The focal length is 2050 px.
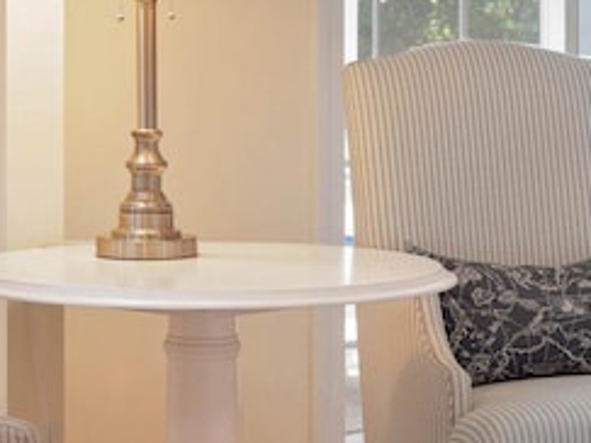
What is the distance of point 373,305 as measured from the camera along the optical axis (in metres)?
3.37

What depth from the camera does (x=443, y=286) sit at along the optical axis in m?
2.89

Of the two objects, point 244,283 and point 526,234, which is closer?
point 244,283

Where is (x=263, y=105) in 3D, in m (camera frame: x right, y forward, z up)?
(-0.06, 3.77, 0.21)

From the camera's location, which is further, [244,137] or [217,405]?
[244,137]

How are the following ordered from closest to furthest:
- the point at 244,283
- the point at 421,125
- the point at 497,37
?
the point at 244,283
the point at 421,125
the point at 497,37

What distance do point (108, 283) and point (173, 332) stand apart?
1.04 ft

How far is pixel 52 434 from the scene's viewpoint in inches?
127

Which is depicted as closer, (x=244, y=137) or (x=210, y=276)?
(x=210, y=276)

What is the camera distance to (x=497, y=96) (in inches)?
142

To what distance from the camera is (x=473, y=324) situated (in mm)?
3361

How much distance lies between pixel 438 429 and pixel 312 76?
921mm

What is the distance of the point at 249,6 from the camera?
12.2ft

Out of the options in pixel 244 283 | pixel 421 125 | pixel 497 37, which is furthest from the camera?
pixel 497 37

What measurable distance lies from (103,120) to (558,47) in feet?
4.40

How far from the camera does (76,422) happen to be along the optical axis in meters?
3.49

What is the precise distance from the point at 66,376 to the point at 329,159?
73 centimetres

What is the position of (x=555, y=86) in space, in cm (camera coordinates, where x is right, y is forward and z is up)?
(46, 367, 24)

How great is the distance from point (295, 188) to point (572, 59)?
1.84 ft

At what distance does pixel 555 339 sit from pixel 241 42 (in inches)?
31.4

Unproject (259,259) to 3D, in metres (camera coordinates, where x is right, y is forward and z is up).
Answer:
(-0.05, 3.06, -0.06)

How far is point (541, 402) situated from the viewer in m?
3.15

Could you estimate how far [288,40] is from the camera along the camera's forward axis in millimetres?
3797
